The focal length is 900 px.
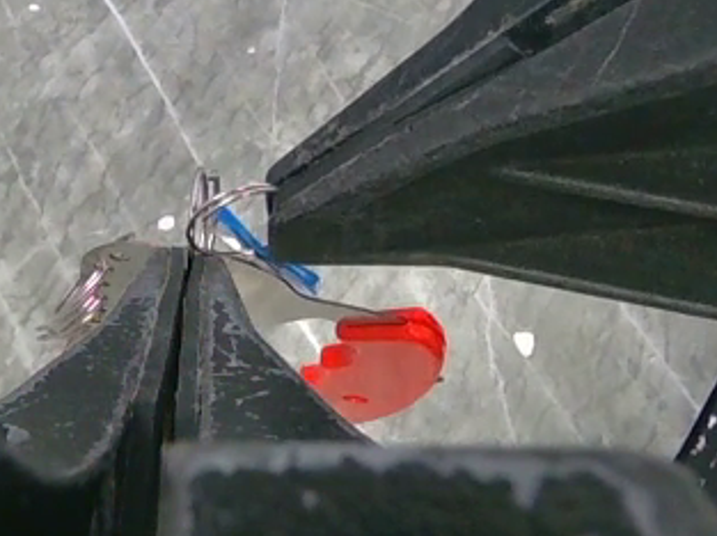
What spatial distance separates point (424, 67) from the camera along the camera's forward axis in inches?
4.98

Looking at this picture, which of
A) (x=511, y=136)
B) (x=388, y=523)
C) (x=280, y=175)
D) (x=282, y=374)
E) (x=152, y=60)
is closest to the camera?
(x=388, y=523)

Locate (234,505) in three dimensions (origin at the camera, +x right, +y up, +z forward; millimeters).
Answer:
(-5, -9, 34)

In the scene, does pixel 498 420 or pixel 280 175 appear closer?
pixel 280 175

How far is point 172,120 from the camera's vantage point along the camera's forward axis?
15.78 inches

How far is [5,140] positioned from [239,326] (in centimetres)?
31.6

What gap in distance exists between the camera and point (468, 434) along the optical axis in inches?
14.86

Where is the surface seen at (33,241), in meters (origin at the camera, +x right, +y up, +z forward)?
(-0.139, 0.011, 0.370)

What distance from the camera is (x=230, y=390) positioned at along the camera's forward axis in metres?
0.090

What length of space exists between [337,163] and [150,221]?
0.873 ft

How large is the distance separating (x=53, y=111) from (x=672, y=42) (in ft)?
1.113

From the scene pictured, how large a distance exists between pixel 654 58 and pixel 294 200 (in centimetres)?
5.4

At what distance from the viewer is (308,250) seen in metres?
0.140

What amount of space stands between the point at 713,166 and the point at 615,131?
0.052 ft

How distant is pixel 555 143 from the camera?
4.88 inches

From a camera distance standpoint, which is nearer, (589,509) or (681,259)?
(589,509)

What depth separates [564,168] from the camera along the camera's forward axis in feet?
0.415

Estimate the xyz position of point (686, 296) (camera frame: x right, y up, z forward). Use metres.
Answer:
(0.049, -0.004, 0.145)

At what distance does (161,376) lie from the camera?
0.094 metres

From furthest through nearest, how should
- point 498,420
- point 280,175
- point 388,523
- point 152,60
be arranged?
point 152,60 > point 498,420 > point 280,175 > point 388,523

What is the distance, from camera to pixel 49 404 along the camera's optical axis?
0.274 feet

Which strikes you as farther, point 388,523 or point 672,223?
point 672,223

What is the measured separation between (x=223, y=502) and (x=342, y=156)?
0.330 ft
